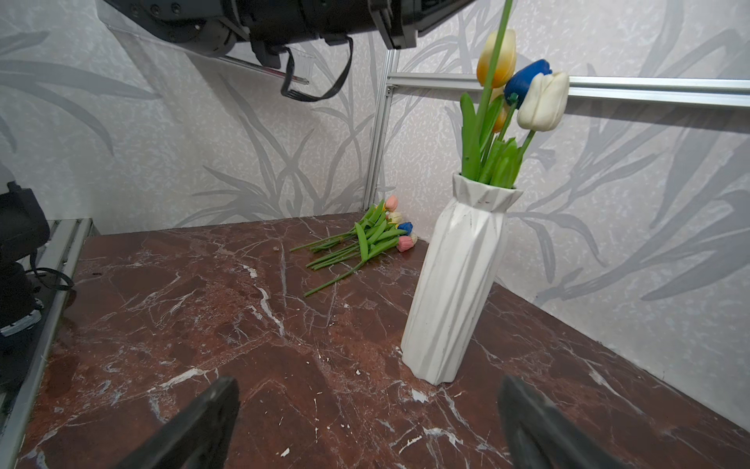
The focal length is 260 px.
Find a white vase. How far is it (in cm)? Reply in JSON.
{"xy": [465, 251], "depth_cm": 27.9}
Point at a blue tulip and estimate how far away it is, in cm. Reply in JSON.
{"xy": [519, 83], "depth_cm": 25.0}
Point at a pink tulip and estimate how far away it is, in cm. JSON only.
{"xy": [391, 204], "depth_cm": 75.1}
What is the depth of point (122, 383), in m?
0.275
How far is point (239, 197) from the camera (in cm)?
71.8
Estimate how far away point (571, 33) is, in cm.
49.2
